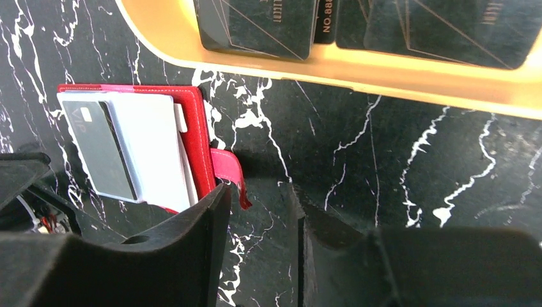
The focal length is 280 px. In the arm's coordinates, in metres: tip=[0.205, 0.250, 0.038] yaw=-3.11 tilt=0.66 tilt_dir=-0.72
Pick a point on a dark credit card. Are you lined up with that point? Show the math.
Dark credit card: at (326, 17)
Spot straight below the gripper: (278, 170)
Error right in the picture ≈ 0.027 m
Error up in the picture ≈ 0.083 m
Picture right, in the arm's axes = (cos(yaw), sin(yaw)) = (cos(-3.11), sin(-3.11)) = (-1.000, -0.032)
Picture up, in the arm's axes = (-sin(yaw), cos(yaw)) = (0.032, -1.000)
Move = error right × picture right + error up × picture up = 0.027 × (-1.000, -0.032) + 0.083 × (0.032, -1.000) = (-0.024, -0.084) m
New position = tip + move = (0.205, 0.250) + (-0.024, -0.084) = (0.181, 0.166) m
Distance to move = √((-0.024)² + (-0.084)²) = 0.087 m
Lined up (within 0.02 m)? 0.087 ≥ 0.02, so no
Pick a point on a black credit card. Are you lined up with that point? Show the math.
Black credit card: at (87, 113)
Spot straight below the gripper: (278, 170)
Error right in the picture ≈ -0.156 m
Error up in the picture ≈ 0.019 m
Picture right, in the arm's axes = (cos(yaw), sin(yaw)) = (cos(-3.11), sin(-3.11)) = (-1.000, -0.032)
Picture up, in the arm's axes = (-sin(yaw), cos(yaw)) = (0.032, -1.000)
Move = error right × picture right + error up × picture up = -0.156 × (-1.000, -0.032) + 0.019 × (0.032, -1.000) = (0.157, -0.014) m
New position = tip + move = (0.205, 0.250) + (0.157, -0.014) = (0.362, 0.236) m
Distance to move = √(0.157² + (-0.014)²) = 0.158 m
Lined up (within 0.02 m)? 0.158 ≥ 0.02, so no
